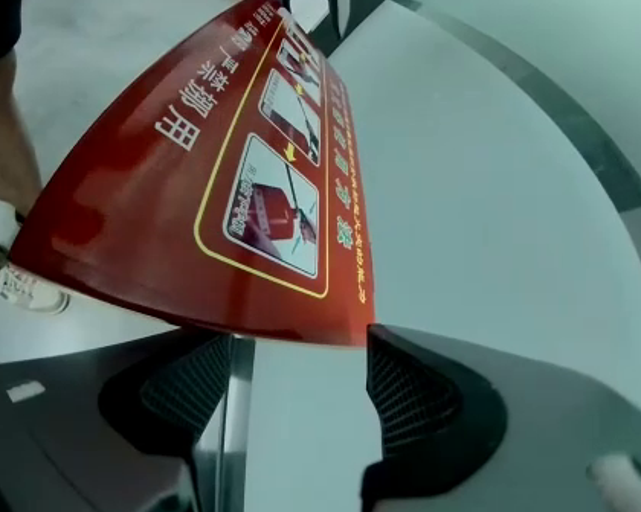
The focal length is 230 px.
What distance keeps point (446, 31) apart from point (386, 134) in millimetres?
275

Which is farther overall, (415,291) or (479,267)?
(415,291)

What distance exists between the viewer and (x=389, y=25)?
46.1 cm

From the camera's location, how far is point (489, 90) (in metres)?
0.248

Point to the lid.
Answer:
(219,182)

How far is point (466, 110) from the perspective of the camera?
27.7cm

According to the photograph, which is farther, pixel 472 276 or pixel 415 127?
pixel 415 127

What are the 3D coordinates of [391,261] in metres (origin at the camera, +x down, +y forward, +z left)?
(0.009, 0.338, -0.104)

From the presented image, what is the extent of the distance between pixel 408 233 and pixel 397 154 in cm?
15.1

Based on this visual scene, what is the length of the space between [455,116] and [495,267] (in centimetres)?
23.4

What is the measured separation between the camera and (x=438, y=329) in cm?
26.0

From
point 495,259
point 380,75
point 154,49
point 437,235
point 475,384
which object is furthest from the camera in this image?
point 154,49

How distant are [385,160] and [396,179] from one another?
5.2cm

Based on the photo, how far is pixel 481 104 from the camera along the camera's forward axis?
0.258 meters

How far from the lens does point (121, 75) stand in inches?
21.87

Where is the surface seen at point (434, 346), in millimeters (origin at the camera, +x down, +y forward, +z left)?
(32, 75, -39)

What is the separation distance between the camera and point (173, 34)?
2.497 ft

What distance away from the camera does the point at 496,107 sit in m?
0.239
